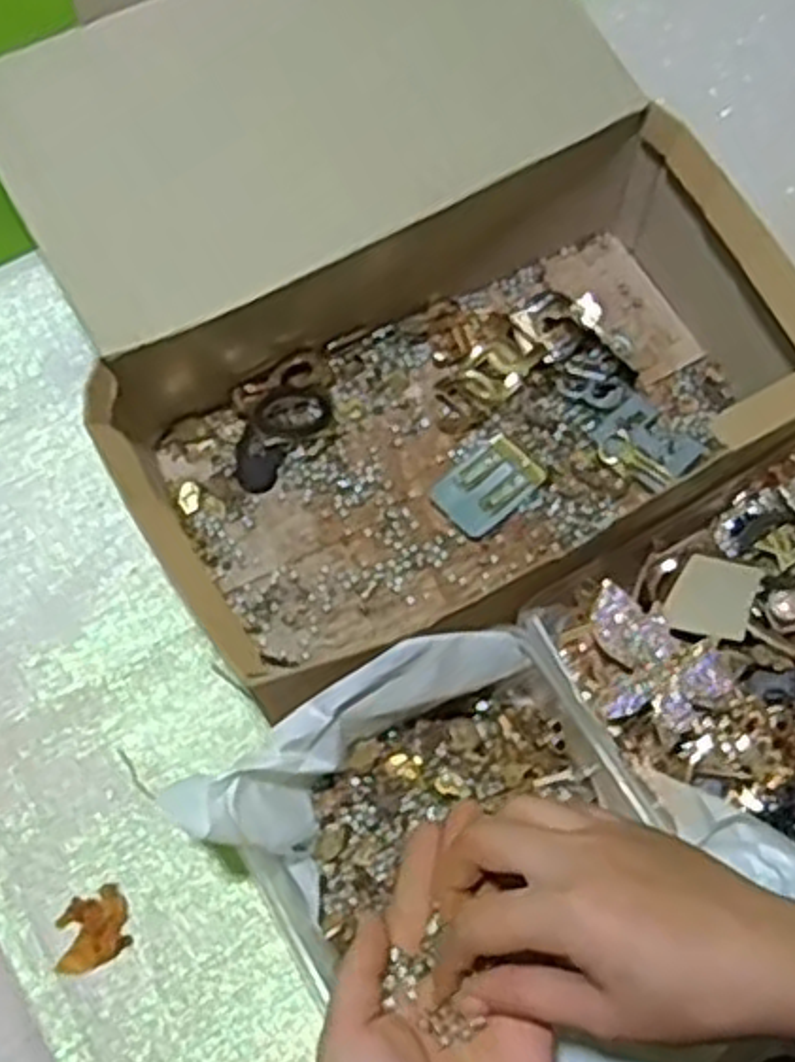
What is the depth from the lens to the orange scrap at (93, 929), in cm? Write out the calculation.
Opposite edges: (101, 886), (101, 968)
True size parallel to the image plane ≈ 3.9 cm
Size in the image = 968 − 886 = 82 px
Focal length ≈ 1090 px
Depth = focal length × true size ÷ size in the image = 1090 × 3.9 ÷ 82 = 51.8 cm
